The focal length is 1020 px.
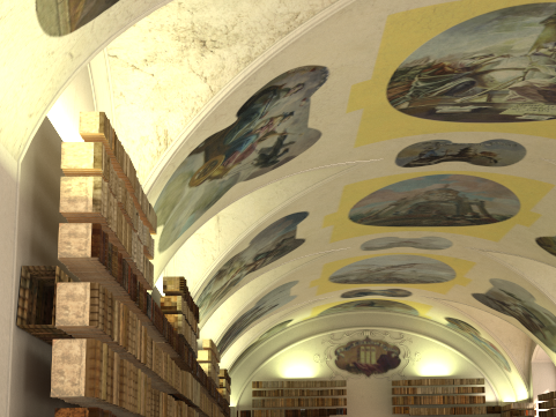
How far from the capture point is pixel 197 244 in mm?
20036

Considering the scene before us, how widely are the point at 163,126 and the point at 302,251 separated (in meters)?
12.8

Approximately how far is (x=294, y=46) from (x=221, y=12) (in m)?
1.15

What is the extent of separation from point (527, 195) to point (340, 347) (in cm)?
1764

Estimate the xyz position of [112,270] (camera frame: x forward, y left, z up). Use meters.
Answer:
(9.27, 1.47, -0.56)

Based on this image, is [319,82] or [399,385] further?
[399,385]

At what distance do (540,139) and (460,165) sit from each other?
2.24 m

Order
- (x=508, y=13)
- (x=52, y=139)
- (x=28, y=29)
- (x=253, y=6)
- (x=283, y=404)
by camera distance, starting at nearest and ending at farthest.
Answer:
(x=28, y=29) < (x=52, y=139) < (x=253, y=6) < (x=508, y=13) < (x=283, y=404)

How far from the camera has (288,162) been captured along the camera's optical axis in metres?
17.0

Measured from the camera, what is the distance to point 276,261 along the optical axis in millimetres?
24670

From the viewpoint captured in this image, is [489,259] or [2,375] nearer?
[2,375]

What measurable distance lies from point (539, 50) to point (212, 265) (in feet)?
27.5

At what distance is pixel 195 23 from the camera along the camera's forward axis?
459 inches

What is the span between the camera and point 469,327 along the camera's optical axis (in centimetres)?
3630

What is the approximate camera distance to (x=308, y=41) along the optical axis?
1238 cm

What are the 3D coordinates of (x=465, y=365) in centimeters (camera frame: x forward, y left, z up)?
(3763, -697, -585)

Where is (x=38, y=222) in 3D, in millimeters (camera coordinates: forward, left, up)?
(9222, 2110, -127)

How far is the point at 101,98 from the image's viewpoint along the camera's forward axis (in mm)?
12314

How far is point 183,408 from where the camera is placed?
16.2 m

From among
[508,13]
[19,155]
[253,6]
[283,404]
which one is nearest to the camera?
[19,155]

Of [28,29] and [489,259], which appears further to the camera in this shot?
[489,259]

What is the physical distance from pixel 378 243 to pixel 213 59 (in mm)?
15046

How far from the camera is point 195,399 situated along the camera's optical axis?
61.7 ft
